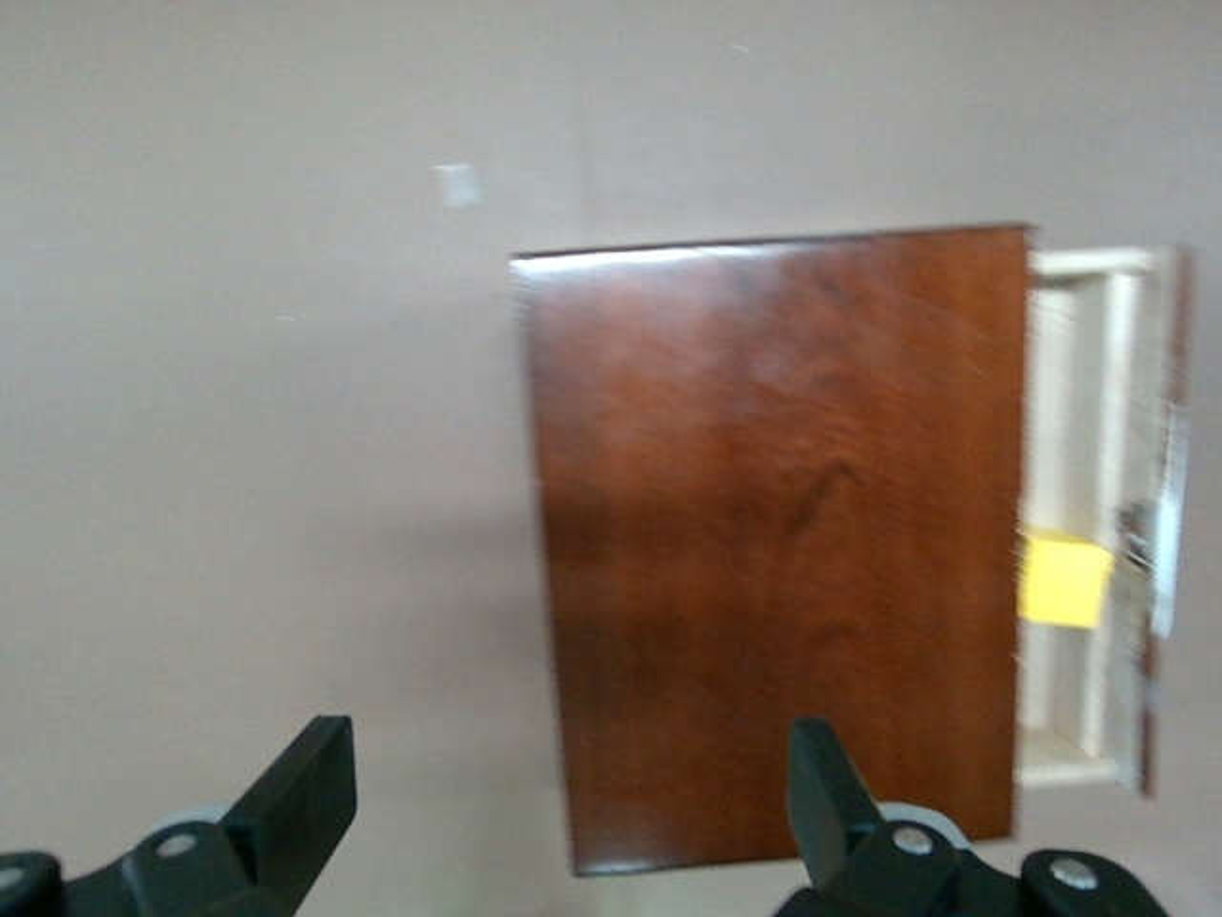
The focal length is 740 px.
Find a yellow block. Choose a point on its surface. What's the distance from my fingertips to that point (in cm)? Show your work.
Where the fingertips would meet: at (570, 746), depth ~ 16.4 cm
Yellow block: at (1066, 572), depth ~ 43.8 cm
Forward = object depth - fingertip depth = 43.8 - 16.4 = 27.4 cm
Right of the fingertips ~ 27.8 cm
Down from the fingertips ~ 0.1 cm
Distance = sqrt(forward**2 + right**2 + down**2) = sqrt(27.4**2 + 27.8**2 + 0.1**2) = 39.0 cm
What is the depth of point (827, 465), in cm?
37.9
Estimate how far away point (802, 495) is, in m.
0.381
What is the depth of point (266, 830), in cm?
11.6
